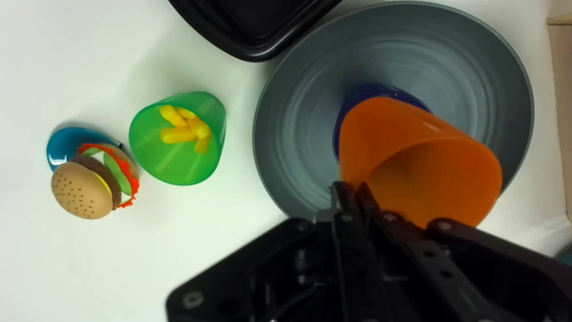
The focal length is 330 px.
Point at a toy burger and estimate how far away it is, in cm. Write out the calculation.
Pixel: (96, 179)
Edges: (73, 157), (117, 207)
Size in the image = √((117 − 73)² + (207 − 157)²) = 67 px
True size ≈ 6.5 cm
Distance from the camera = focal length × true size / size in the image = 330 × 6.5 / 67 = 32.0 cm
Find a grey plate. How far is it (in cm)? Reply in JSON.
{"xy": [414, 46], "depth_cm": 29.1}
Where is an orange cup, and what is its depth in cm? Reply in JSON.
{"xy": [427, 170], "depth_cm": 20.5}
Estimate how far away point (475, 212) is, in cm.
17.0
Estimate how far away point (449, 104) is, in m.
0.317
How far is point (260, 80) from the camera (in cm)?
32.2
